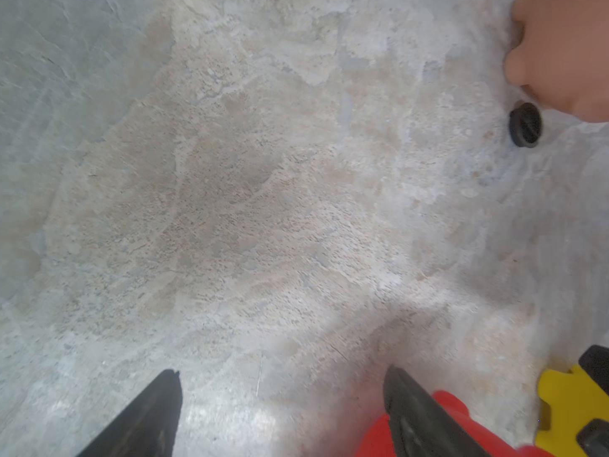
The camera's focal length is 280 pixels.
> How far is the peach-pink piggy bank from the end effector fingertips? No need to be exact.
26 cm
